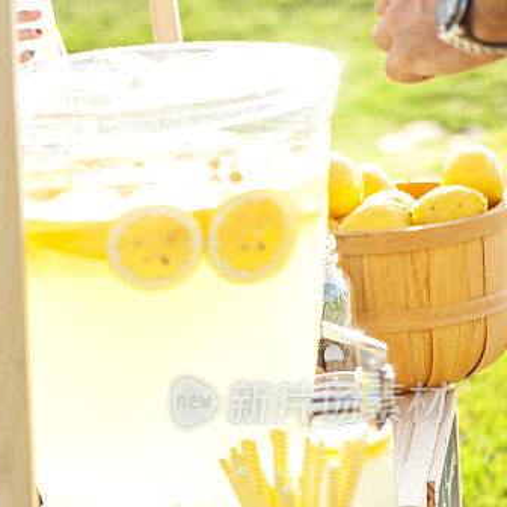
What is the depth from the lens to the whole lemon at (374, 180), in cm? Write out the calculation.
Edge pixels: (363, 162), (369, 196)
True span across the view ≈ 4.2 cm
Apparent span = √((369 − 363)² + (196 − 162)²) = 35 px
Focal length ≈ 2790 px
Depth = focal length × true span ÷ apparent span = 2790 × 4.2 ÷ 35 = 334.8 cm
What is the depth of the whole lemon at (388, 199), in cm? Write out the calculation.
Edge pixels: (363, 199), (415, 203)
True span across the view ≈ 6.2 cm
Apparent span = √((415 − 363)² + (203 − 199)²) = 52 px
Depth = focal length × true span ÷ apparent span = 2790 × 6.2 ÷ 52 = 332.7 cm
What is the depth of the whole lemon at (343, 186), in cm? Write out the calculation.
Edge pixels: (339, 152), (339, 220)
True span across the view ≈ 8.1 cm
Apparent span = 220 − 152 = 68 px
Depth = focal length × true span ÷ apparent span = 2790 × 8.1 ÷ 68 = 332.3 cm
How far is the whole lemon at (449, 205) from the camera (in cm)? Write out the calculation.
Edge pixels: (411, 212), (486, 199)
True span across the view ≈ 8.8 cm
Apparent span = √((486 − 411)² + (212 − 199)²) = 76 px
Depth = focal length × true span ÷ apparent span = 2790 × 8.8 ÷ 76 = 323.1 cm
